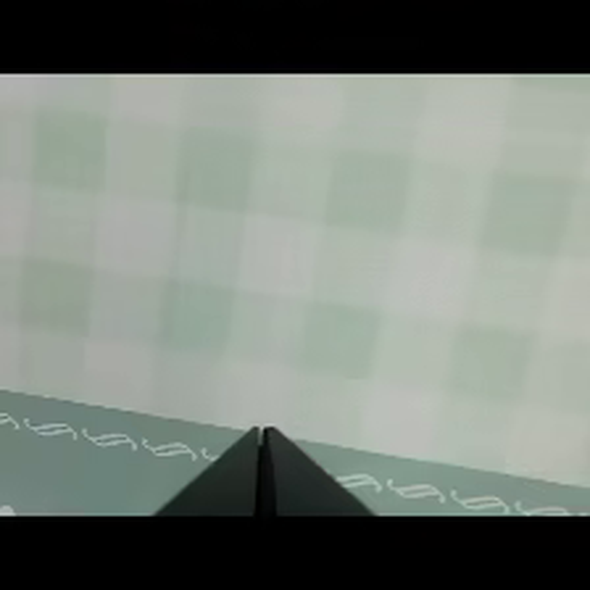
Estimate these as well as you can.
Let me know whether point [140, 188] is farther from the camera than 23 cm. Reply YES or NO.

YES.

Tell me how far it is between point [30, 375] and point [549, 372].

29.2 cm.

Depth reading at point [549, 372]?

32.3 cm.

